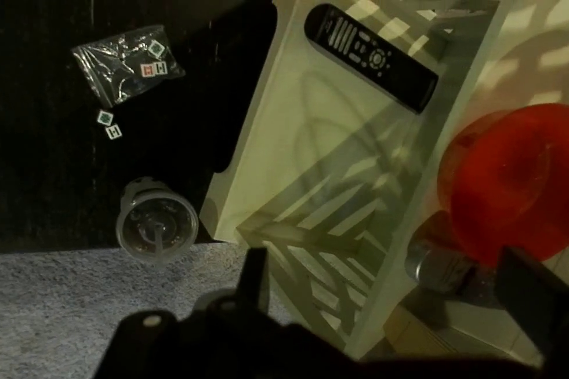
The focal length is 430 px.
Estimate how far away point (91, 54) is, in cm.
53.2
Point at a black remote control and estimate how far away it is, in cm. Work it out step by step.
Pixel: (344, 38)
Edges: (359, 72), (382, 38)
Apparent size = sqrt((382 - 359)^2 + (72 - 38)^2) = 41 px
Physical size ≈ 5.5 cm
Distance = focal length * physical size / apparent size = 430 * 5.5 / 41 = 57.7 cm
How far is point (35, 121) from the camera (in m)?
0.536
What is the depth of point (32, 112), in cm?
53.1
